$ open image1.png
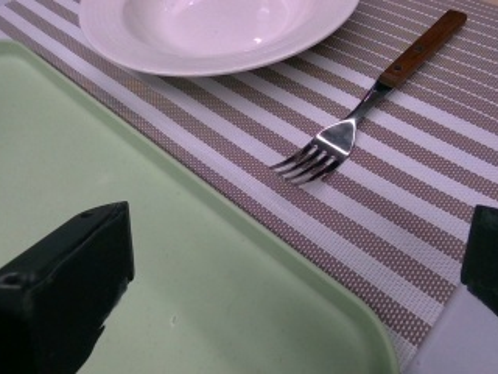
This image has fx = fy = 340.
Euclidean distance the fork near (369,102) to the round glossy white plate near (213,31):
0.137 m
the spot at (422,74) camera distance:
0.229 m
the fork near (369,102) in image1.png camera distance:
0.212 m
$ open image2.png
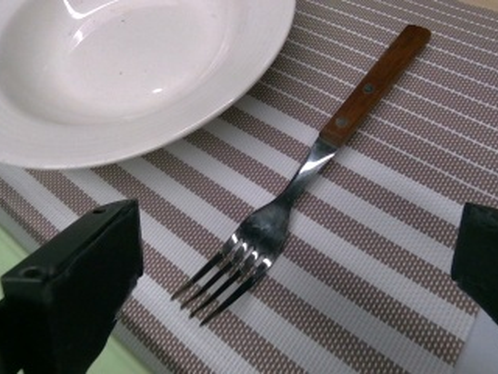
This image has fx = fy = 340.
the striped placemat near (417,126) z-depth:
0.179 m
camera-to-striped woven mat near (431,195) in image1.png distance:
0.179 m
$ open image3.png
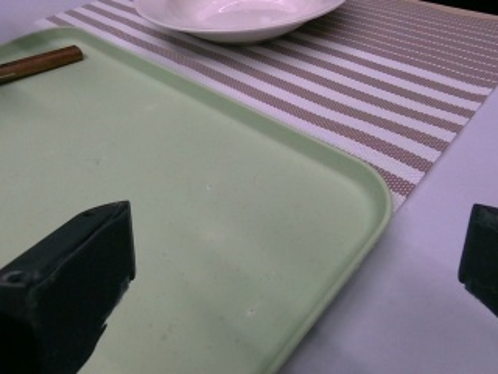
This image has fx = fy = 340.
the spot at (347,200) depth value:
0.179 m
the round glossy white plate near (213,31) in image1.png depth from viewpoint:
0.269 m
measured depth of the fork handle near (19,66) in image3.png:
0.301 m
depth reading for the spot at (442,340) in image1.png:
0.143 m
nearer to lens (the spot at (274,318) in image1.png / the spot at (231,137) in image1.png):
the spot at (274,318) in image1.png
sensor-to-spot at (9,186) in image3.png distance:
0.213 m
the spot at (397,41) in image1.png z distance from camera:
0.250 m
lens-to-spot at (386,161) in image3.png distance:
0.198 m
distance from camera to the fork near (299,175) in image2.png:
0.172 m
